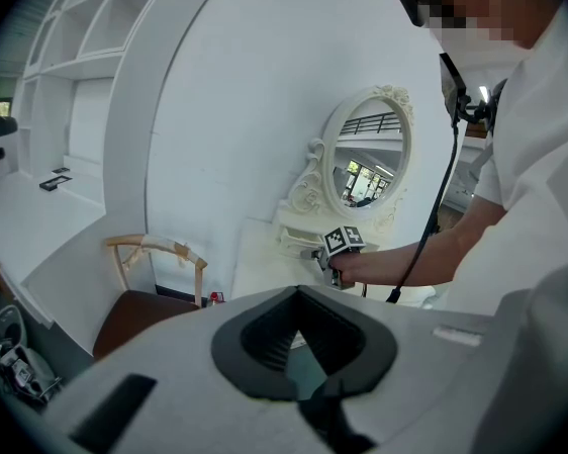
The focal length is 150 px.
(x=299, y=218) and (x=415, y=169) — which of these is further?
(x=415, y=169)

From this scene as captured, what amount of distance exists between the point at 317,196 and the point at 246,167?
13.73 inches

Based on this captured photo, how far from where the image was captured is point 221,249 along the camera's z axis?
80.2cm

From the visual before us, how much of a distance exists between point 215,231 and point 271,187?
0.360m

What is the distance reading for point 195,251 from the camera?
0.787m

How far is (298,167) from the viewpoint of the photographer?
656 millimetres

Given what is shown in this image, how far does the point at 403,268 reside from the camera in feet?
0.848

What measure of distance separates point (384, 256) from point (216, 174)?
68.5 cm

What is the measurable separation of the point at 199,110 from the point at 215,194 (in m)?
0.376

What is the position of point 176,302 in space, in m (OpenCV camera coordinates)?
(-0.511, 0.366, 0.612)

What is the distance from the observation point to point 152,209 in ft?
2.111

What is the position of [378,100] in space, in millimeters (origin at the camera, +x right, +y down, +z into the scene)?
(457, -612, 521)

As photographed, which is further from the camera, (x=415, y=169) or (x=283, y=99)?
(x=415, y=169)

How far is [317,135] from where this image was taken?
59.8cm

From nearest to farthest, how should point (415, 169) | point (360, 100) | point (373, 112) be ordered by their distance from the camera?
point (360, 100) < point (373, 112) < point (415, 169)

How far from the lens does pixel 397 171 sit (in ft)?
2.574

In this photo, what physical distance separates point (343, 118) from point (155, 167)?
0.866 meters

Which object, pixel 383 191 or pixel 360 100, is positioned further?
pixel 383 191

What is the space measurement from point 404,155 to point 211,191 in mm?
1130

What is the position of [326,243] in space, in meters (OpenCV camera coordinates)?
(0.112, 0.043, 0.388)

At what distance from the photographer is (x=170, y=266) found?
33.59 inches

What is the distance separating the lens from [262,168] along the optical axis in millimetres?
640

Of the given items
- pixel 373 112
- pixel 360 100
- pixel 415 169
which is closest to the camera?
pixel 360 100
